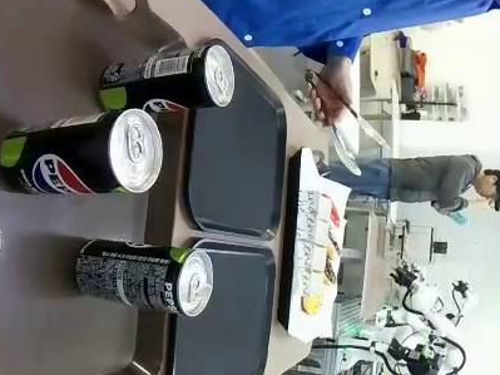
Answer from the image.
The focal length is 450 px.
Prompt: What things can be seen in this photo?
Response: There are black Pepsi cans, dark trays, a white tray holding food-like items, metal tongs in a hand, two people and white robot arms.

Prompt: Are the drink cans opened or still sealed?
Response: The drink cans look still sealed.

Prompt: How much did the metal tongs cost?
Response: I can't tell the price of the tongs from a photo.

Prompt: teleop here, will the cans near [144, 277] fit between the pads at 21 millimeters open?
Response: No

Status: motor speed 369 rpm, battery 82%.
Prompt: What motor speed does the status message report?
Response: The reported motor speed is 369 rpm.

